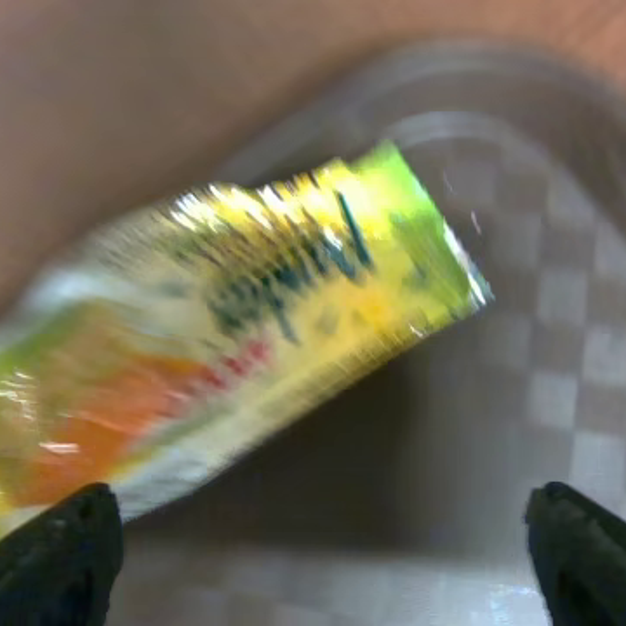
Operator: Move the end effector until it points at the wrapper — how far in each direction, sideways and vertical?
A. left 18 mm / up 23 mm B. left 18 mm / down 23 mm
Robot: A
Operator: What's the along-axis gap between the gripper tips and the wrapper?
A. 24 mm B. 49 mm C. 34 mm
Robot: C
